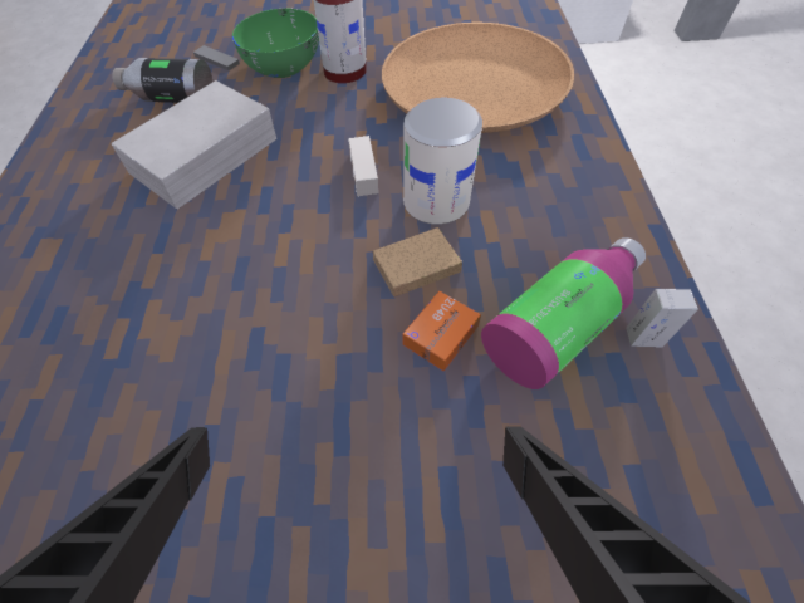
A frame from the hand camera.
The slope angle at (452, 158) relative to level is 90 deg.
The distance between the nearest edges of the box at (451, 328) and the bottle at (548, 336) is 13mm.
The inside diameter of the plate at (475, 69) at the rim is 241mm.
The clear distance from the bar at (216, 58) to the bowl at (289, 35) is 24mm.
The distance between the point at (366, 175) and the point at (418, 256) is 128mm.
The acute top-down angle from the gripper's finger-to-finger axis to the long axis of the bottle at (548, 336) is 39 deg.
